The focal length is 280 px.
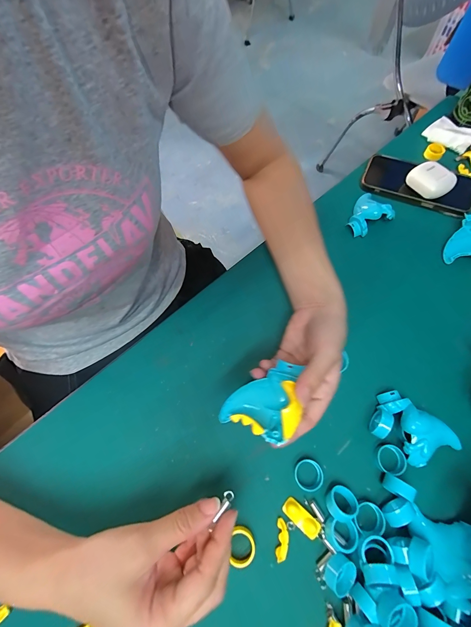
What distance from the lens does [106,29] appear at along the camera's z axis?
0.526 ft

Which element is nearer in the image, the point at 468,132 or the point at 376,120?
the point at 468,132

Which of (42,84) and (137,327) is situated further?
(137,327)

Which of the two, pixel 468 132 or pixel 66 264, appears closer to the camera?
pixel 66 264

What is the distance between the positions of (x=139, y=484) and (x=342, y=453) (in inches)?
7.56

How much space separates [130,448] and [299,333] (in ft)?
0.660

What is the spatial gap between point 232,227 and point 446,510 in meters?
1.284

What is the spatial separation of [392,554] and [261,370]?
175mm

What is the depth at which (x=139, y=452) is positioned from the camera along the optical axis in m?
0.267

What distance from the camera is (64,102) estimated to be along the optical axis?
15.8 cm

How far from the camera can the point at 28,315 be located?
212 mm

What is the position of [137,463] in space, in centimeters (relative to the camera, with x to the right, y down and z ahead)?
(-9.3, 14.2, 26.2)

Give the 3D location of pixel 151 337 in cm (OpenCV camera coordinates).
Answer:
(-9.7, 2.7, 31.9)

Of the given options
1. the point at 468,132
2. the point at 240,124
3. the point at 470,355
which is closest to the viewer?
the point at 240,124

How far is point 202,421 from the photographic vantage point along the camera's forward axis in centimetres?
28.1

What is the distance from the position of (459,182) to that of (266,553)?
19.66 inches

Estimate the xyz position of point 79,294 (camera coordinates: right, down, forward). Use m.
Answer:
(-0.134, -0.017, 0.239)

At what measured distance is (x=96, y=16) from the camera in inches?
6.12

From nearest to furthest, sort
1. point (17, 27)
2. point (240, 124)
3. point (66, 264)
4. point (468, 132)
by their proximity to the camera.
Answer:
point (17, 27), point (66, 264), point (240, 124), point (468, 132)

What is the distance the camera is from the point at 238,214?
136.7 centimetres

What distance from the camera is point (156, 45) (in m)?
0.181

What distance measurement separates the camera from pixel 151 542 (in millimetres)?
180

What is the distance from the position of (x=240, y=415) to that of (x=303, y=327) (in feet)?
0.359
